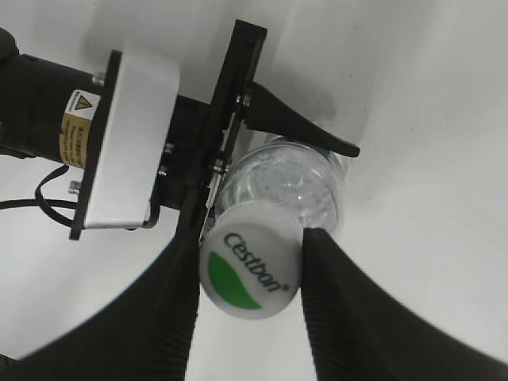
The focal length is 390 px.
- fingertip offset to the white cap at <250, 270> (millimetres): 1 to the left / 4 down / 1 back
